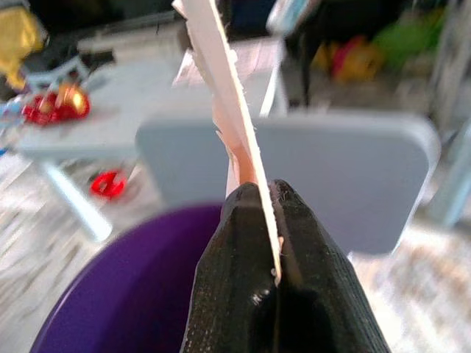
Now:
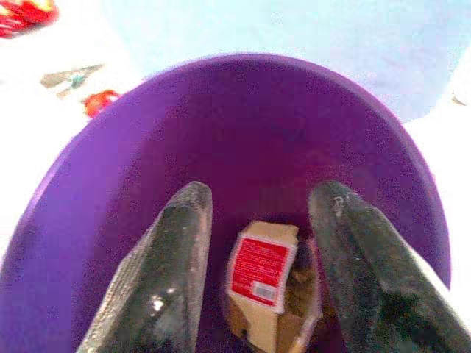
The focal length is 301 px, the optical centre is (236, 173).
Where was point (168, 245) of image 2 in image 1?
on the gripper
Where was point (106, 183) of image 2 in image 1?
[117, 289]
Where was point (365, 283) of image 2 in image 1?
on the gripper
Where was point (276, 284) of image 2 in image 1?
out of view
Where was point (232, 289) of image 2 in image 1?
out of view
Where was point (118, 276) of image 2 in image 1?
on the gripper
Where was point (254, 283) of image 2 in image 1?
out of view
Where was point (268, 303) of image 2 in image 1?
out of view
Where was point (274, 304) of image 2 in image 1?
out of view
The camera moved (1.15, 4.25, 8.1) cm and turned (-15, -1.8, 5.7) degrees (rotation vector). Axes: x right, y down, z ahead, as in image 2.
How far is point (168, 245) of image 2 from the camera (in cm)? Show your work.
Same point in image 1: it moves with the camera, so can't triangulate
Depth ≈ 6.4 cm
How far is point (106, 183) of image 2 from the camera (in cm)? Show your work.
Same point in image 1: (117, 289)
Lens distortion: small
Without the rotation = (117, 289) rotated by (15, 1.8, -5.7) degrees = (143, 214)
Parallax in x = 143 - 106 = 37 px
Pixels from centre = 143 - 236 = -93 px
Depth = (focal length * move right - pixels from centre * move ahead) / parallax = (301 * 1.15 - (-93) * 8.1) / 37 = (346.15 - (-753.3)) / 37 = 1099.45 / 37 = 29.7 cm
